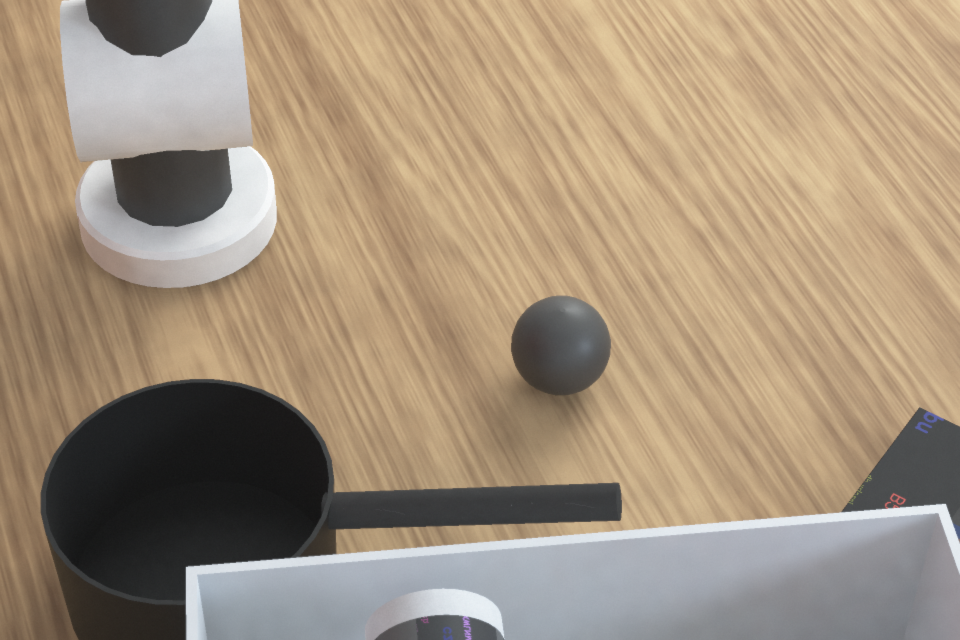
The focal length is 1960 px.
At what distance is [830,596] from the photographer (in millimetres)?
1077

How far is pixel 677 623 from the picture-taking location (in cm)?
107.9

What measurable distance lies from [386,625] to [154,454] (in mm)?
316

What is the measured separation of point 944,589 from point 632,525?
10.12 inches

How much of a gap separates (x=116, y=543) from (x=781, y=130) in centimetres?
61.5

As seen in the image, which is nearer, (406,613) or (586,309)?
(406,613)

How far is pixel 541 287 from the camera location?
1392 mm

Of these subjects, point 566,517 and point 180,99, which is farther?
point 180,99

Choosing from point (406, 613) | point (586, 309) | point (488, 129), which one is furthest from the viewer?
point (488, 129)

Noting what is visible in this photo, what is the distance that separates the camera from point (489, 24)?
1.607 metres

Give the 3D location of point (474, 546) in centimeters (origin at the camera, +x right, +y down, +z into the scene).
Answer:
(-0.3, 11.7, 101.6)

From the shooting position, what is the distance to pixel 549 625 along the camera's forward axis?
1.067 metres

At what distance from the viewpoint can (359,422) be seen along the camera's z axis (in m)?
1.302

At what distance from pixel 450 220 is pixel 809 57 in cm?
34.8

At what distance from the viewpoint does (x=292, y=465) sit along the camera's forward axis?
121.9 cm

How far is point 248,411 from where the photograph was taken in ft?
3.963

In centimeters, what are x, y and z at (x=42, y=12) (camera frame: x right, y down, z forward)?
(-36.1, -25.4, 161.5)
